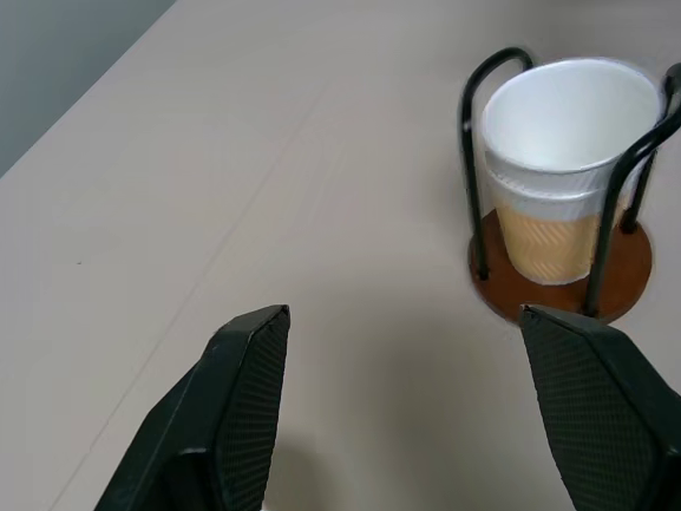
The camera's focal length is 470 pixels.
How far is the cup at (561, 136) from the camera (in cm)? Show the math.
True size ≈ 10.8 cm
Edges: (507, 253), (597, 59)
Size in pixels = √((597 - 507)² + (253 - 59)²) = 214 px
Distance = focal length · true size / size in pixels = 470 · 10.8 / 214 = 23.7 cm
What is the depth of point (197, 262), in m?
0.389
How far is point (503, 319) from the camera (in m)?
0.283
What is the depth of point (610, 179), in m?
0.187
